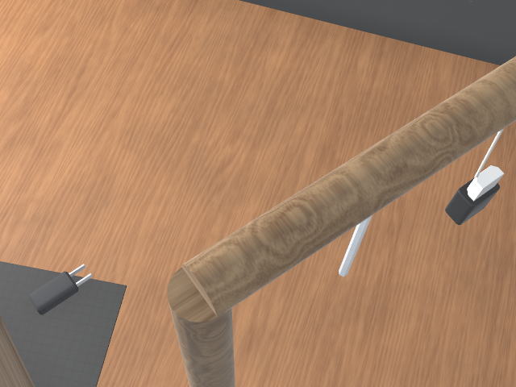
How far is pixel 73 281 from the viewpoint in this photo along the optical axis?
723 mm

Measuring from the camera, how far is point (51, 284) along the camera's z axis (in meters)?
0.72

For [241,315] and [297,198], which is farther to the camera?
[241,315]

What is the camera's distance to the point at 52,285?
719mm

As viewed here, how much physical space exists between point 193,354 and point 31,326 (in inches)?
17.93

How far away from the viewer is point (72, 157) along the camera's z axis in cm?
81.3

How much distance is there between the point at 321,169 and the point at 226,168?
104mm

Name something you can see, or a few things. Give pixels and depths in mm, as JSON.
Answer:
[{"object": "plug", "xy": [474, 195], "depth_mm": 407}]

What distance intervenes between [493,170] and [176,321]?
0.21 m

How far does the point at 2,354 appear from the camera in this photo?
1.945ft

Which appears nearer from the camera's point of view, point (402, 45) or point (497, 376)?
point (497, 376)

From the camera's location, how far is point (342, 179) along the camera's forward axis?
288mm

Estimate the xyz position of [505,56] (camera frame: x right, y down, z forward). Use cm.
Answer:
(28.9, -16.1, 86.9)

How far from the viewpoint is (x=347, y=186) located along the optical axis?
11.27 inches

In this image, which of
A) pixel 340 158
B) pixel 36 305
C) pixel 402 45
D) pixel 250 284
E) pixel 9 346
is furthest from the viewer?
pixel 402 45

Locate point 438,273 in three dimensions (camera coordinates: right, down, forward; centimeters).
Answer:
(18.2, 8.1, 75.3)

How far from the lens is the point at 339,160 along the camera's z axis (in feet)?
2.68

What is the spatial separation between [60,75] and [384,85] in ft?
1.24
